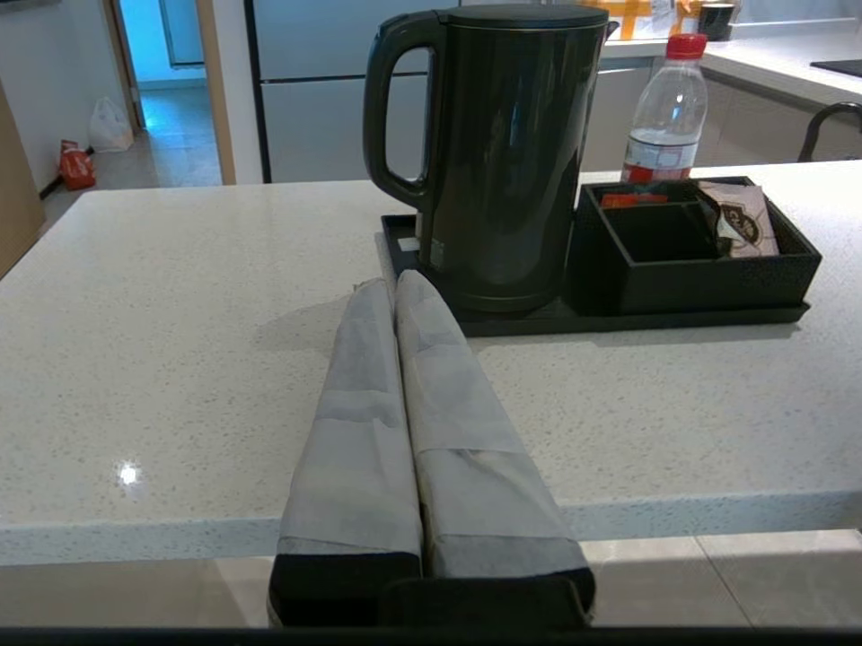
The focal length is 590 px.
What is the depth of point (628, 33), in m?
2.010
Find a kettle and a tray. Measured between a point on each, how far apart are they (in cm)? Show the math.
Kettle: pixel (514, 52), depth ≈ 43.7 cm
Tray: pixel (555, 319), depth ≈ 52.3 cm
Offset across the image ≈ 20.7 cm
Depth offset = 52.3 − 43.7 = 8.6 cm
Distance = √(offset across the image² + depth offset²) = √(20.7² + 8.6²) = 22.4 cm
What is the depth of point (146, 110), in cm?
543.0
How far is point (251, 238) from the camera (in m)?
0.722
